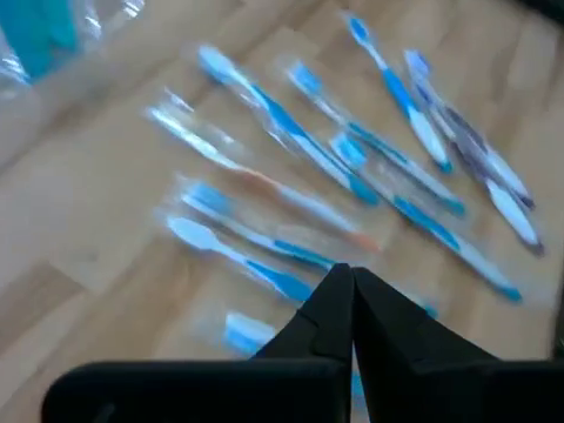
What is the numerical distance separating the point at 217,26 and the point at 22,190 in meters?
0.211

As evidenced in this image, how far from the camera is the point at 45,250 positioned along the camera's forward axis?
23.2 cm

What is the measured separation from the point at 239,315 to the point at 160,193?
9.7cm

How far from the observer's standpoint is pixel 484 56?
41.4cm

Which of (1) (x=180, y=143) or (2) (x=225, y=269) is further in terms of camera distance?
(1) (x=180, y=143)

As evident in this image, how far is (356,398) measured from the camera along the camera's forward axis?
0.728 feet

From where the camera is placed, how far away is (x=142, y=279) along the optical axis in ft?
0.768

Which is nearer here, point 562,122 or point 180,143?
point 180,143

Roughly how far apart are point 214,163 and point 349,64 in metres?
0.175

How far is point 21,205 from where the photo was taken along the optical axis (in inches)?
9.55

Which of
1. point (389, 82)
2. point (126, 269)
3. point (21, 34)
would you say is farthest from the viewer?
point (389, 82)

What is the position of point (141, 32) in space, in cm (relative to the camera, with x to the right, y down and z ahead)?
(-11.6, -14.9, 32.8)

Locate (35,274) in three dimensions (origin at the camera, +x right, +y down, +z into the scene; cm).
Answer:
(-13.8, 3.6, 22.6)

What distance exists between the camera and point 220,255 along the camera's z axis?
0.819ft

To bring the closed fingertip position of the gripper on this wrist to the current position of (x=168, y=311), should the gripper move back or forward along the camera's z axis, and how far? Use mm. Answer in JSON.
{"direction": "forward", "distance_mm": 120}

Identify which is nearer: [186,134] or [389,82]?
[186,134]

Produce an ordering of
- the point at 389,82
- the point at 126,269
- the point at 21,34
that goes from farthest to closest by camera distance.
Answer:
the point at 389,82 → the point at 21,34 → the point at 126,269

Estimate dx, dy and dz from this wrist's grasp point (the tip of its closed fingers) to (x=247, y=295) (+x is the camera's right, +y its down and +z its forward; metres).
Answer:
(-0.041, 0.032, 0.132)

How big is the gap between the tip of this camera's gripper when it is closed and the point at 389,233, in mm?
181

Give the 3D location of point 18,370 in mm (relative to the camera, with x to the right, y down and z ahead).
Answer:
(-133, 81, 203)

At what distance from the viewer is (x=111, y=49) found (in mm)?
313

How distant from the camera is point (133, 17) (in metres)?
0.335

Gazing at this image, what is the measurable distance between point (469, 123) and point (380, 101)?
93 millimetres

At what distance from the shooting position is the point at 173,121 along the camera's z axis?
11.41 inches

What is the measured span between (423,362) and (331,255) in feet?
0.681

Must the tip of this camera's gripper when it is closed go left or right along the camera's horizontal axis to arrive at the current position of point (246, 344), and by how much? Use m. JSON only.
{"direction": "left", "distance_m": 0.041}

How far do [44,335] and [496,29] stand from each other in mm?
540
